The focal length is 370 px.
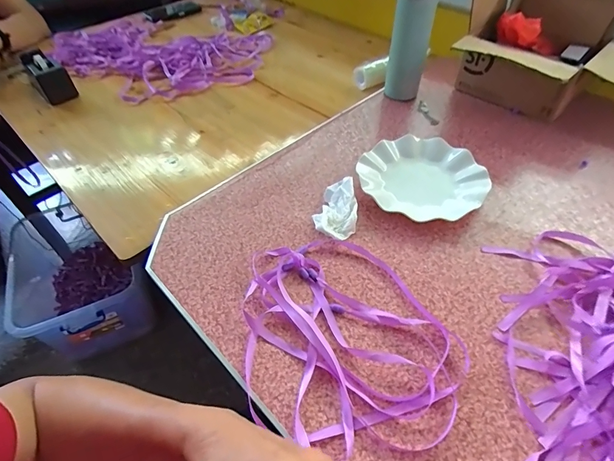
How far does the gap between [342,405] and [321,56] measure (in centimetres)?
82.3

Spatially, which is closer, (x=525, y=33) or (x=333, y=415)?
(x=333, y=415)

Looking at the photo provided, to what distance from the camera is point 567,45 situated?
66.7 centimetres

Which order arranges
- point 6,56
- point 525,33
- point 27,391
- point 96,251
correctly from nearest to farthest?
point 27,391 → point 525,33 → point 6,56 → point 96,251

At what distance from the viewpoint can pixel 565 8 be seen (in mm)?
645

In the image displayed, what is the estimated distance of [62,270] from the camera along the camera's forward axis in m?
1.261

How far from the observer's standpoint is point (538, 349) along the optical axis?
39.2 centimetres

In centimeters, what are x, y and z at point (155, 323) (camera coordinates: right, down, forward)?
(-47.8, 29.4, 115.5)

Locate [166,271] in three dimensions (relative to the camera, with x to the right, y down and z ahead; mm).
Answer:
(-182, 53, 474)

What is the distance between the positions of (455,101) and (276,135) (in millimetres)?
380

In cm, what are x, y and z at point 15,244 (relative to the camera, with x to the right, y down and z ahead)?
(-102.0, 4.8, 128.3)

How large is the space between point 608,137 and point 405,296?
19.82 inches

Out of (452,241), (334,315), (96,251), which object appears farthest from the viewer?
(96,251)

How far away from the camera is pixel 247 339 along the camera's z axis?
0.408 meters

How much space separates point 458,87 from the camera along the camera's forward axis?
28.53 inches

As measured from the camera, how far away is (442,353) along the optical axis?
392 mm

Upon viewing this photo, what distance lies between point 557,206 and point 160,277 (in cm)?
55.9

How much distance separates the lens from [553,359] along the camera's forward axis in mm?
381

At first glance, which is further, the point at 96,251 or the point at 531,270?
the point at 96,251

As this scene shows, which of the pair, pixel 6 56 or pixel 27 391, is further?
pixel 6 56

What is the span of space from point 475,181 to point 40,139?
2.897 feet

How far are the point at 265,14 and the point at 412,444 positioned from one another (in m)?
1.075

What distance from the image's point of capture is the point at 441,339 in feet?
1.320
